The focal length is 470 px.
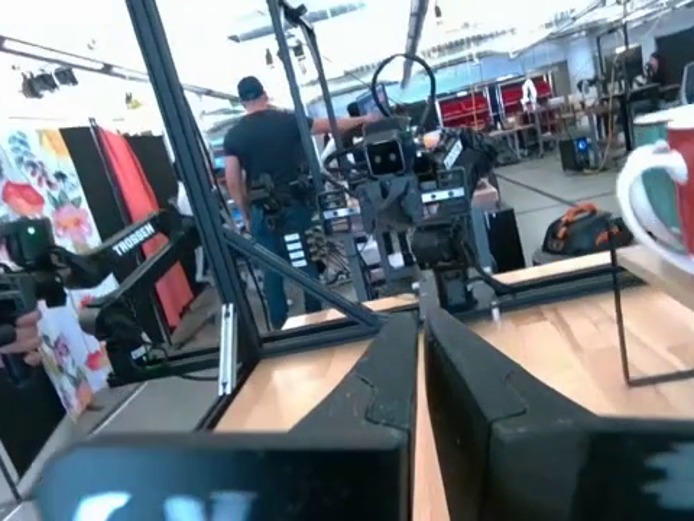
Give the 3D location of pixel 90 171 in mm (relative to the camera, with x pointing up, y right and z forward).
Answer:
(653, -1881, 3518)

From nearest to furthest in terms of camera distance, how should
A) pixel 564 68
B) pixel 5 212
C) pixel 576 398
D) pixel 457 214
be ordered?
pixel 576 398 → pixel 457 214 → pixel 5 212 → pixel 564 68

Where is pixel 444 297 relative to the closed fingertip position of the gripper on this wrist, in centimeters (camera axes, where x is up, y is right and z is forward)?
(-4.0, 14.1, 64.0)

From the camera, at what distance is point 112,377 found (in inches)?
33.81

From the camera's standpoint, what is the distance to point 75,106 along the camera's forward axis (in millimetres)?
4086

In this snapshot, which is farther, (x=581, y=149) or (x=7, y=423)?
(x=581, y=149)

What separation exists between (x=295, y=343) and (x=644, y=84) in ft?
16.400

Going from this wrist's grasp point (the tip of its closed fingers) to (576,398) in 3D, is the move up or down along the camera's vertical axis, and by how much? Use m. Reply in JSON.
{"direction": "down", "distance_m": 0.126}

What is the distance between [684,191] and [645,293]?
1.444 feet

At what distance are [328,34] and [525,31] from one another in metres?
1.918

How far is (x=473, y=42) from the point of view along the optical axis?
4.523m

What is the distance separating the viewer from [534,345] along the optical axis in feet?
1.996

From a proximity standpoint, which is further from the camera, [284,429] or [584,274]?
[584,274]

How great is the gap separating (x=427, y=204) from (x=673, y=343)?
326 mm

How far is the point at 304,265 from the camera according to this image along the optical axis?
88.23 inches

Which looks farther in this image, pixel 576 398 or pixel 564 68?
pixel 564 68

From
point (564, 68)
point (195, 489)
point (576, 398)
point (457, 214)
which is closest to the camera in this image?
point (195, 489)

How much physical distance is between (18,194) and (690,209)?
3374 millimetres

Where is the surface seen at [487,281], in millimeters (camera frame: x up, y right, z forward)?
(-34, 231, 759)

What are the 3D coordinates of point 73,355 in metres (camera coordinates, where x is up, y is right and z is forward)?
(-0.592, -1.711, 2.998)

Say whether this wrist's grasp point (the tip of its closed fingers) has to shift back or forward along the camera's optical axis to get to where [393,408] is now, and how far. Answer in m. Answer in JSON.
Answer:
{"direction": "back", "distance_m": 0.044}

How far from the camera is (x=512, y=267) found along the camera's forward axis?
2531 mm

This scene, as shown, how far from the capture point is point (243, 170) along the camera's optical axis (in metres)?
2.360

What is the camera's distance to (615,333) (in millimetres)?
582

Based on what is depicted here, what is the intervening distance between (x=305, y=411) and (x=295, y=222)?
1766mm

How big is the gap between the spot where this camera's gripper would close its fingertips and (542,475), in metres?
0.065

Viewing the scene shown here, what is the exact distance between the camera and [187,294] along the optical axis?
14.272 feet
